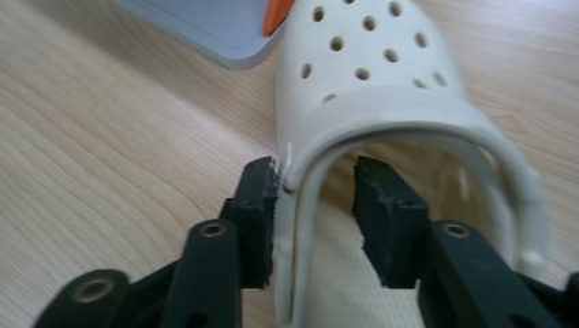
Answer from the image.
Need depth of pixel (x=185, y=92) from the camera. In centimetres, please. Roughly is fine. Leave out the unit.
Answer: 22
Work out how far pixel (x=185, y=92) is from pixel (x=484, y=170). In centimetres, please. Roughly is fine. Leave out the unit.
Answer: 19
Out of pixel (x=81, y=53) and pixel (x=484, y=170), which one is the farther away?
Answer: pixel (x=81, y=53)
